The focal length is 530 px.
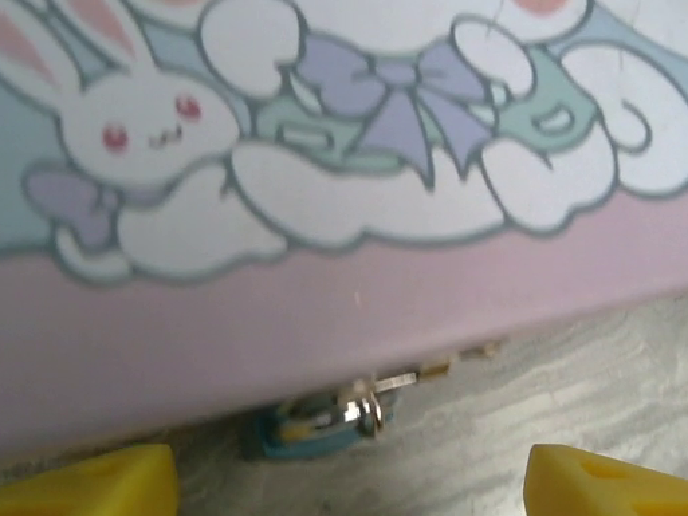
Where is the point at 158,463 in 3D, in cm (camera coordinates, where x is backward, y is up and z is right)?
(-8.4, -3.3, -3.0)

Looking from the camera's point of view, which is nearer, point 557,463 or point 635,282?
point 635,282

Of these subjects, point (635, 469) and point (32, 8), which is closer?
point (32, 8)

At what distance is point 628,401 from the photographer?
0.141 m

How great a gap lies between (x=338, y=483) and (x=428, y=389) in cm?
3.0

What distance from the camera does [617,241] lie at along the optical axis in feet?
0.184

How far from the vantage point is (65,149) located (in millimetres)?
41

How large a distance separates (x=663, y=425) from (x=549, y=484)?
8.2cm

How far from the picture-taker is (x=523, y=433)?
0.421 feet

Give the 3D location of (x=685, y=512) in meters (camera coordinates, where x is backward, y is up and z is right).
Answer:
(-0.068, -0.034, 0.045)

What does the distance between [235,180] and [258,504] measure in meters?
0.083

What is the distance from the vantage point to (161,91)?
4.5 cm

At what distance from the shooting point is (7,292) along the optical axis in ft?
0.122

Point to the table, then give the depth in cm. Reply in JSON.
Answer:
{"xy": [484, 492], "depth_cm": 12.1}

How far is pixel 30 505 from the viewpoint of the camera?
0.227 ft

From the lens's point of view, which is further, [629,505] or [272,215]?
[629,505]

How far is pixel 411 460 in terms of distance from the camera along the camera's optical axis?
0.386 feet

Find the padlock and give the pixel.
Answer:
(317, 426)
